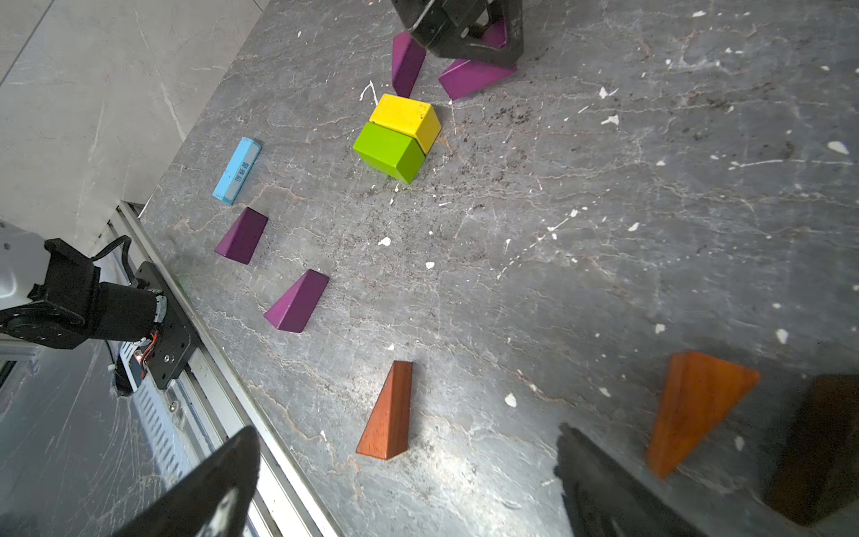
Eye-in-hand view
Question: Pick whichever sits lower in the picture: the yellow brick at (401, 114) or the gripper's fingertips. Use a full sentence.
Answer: The gripper's fingertips are lower in the picture.

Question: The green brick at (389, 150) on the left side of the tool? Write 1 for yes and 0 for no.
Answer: 1

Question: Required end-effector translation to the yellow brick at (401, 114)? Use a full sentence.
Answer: To bring the fingertips to the yellow brick at (401, 114), the gripper must move 1.5 centimeters left, 8.3 centimeters up and 24.0 centimeters forward.

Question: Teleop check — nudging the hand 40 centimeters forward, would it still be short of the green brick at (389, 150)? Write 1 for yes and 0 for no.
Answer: 0

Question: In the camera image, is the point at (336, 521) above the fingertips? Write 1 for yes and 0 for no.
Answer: 0.

